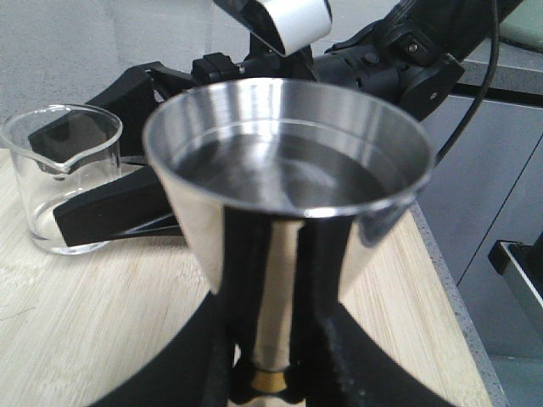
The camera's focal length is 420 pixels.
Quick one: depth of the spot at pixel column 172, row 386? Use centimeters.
6.4
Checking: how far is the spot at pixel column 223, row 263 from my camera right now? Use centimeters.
6.9
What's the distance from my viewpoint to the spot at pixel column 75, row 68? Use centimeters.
44.5
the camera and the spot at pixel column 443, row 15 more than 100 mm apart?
Yes.
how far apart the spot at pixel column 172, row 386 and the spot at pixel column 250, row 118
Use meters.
0.058
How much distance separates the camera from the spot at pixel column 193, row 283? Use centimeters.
20.6
